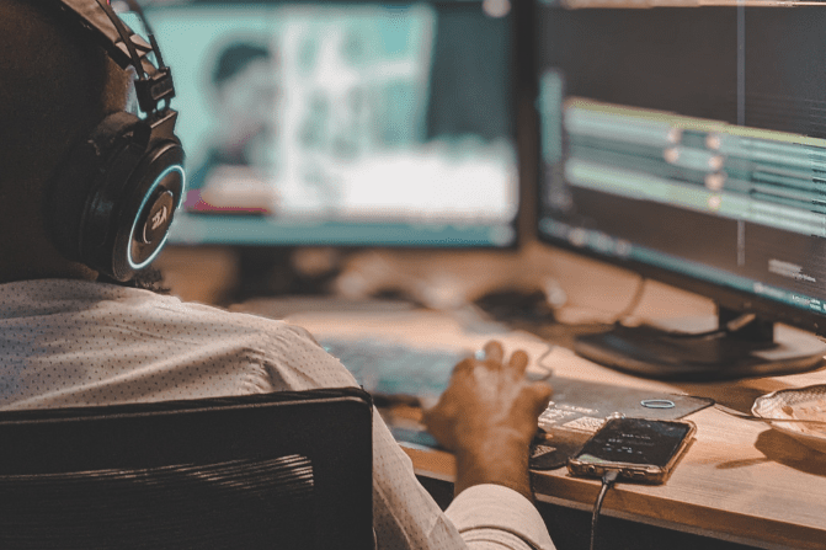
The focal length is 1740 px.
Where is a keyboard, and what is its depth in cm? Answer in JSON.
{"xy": [433, 375], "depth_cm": 147.1}
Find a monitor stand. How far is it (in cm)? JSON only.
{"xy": [703, 350], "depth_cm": 150.6}
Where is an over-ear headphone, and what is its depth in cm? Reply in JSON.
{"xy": [100, 164], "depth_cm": 107.6}
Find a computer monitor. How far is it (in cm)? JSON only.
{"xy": [709, 137], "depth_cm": 146.6}
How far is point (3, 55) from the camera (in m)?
1.070
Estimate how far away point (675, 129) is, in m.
1.508
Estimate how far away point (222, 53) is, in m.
1.789
